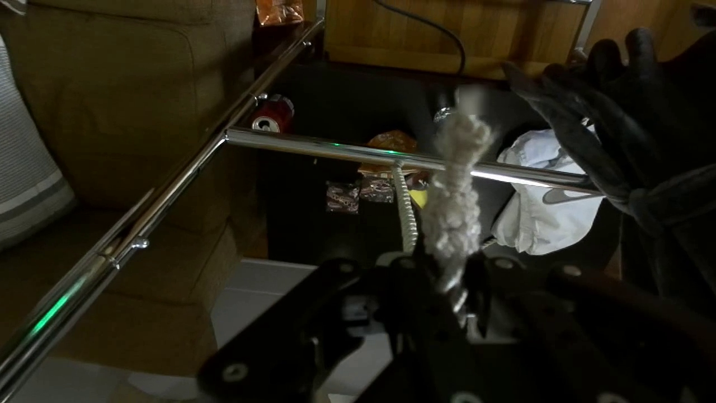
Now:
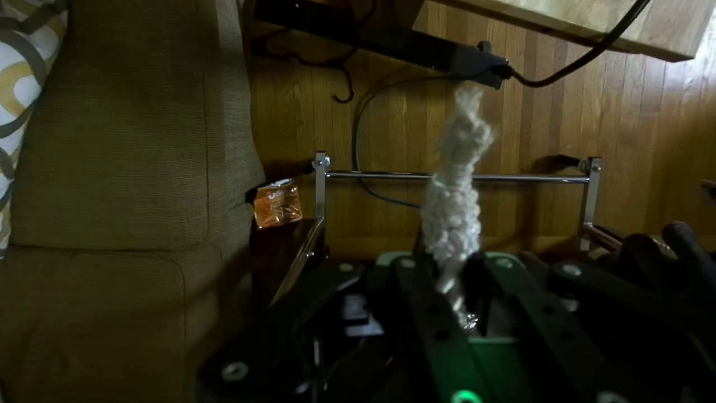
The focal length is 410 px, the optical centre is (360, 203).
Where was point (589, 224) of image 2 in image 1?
[580, 49]
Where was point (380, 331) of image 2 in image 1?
on the gripper
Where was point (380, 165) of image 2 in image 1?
out of view
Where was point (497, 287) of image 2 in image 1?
on the gripper
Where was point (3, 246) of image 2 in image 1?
[23, 2]
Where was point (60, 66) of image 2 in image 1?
out of view
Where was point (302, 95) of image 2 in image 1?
out of view
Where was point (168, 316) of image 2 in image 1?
[179, 85]
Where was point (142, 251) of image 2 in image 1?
[151, 20]
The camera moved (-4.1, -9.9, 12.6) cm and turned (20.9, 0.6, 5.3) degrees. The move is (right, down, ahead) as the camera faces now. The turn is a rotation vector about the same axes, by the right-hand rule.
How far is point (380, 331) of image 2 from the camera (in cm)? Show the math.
Match in image 1: it moves with the camera, so can't triangulate
Depth by eye ≈ 12.3 cm
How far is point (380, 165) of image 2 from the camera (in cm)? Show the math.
Match in image 1: out of view, so can't triangulate
Depth by eye ≈ 116.4 cm
